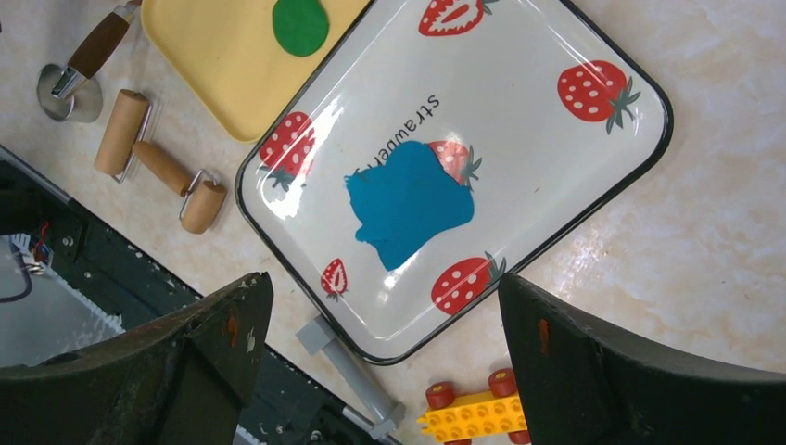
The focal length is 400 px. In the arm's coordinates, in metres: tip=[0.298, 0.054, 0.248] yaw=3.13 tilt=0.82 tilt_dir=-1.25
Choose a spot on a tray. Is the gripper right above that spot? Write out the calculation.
Tray: pixel (462, 95)
Spot straight below the gripper: (469, 222)
Offset right in the picture ≈ -0.008 m
Offset up in the picture ≈ 0.114 m
Picture right, in the arm's axes = (cos(yaw), sin(yaw)) = (cos(3.13), sin(3.13)) = (-1.000, 0.012)
Picture up, in the arm's axes = (-sin(yaw), cos(yaw)) = (-0.012, -1.000)
Move = offset right × picture right + offset up × picture up = -0.008 × (-1.000, 0.012) + 0.114 × (-0.012, -1.000) = (0.007, -0.114) m
New position = tip + move = (0.298, 0.054) + (0.007, -0.114) = (0.305, -0.060) m
Distance to move = √(0.007² + (-0.114)²) = 0.114 m
Lined up (within 0.02 m)? 0.114 ≥ 0.02, so no
